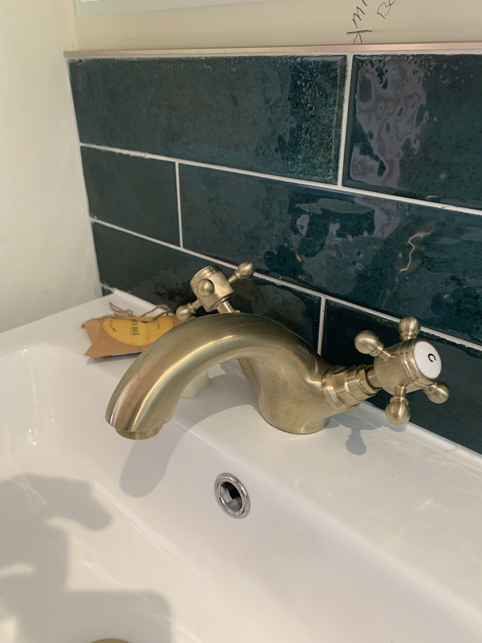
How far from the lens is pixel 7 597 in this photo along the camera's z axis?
1.41ft

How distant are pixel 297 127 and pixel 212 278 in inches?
5.9

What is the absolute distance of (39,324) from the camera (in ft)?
2.04

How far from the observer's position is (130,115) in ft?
1.87

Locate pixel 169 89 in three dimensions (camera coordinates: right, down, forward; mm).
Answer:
(-75, -245, 511)

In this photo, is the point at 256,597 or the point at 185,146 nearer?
the point at 256,597

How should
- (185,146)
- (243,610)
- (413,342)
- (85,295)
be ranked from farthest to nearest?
1. (85,295)
2. (185,146)
3. (243,610)
4. (413,342)

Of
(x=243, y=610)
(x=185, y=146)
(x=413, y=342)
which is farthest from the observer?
(x=185, y=146)

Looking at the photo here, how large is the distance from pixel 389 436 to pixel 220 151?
0.32 meters

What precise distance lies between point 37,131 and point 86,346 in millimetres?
287

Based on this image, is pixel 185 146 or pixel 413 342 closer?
pixel 413 342

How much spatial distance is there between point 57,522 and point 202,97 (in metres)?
0.46

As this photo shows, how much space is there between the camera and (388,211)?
392mm

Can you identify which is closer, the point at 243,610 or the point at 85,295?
the point at 243,610

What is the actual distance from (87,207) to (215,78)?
318mm

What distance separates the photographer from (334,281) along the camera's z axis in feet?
1.49

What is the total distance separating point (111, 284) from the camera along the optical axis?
2.41 feet

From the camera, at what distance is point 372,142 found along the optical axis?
383 mm

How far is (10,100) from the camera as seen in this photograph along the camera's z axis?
23.1 inches

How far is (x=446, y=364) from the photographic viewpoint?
408 millimetres

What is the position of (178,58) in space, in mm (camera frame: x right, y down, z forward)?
(-64, -267, 490)

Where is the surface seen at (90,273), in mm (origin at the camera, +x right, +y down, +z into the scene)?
(-231, -73, 741)

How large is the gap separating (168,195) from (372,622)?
46cm
